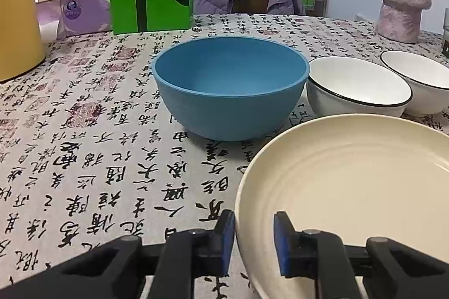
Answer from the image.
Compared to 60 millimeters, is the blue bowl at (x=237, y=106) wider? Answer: Yes
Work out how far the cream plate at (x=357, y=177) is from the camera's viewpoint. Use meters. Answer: 0.220
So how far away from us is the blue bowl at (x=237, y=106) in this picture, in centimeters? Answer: 24.0
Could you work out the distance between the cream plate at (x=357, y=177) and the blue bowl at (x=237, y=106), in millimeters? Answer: 106
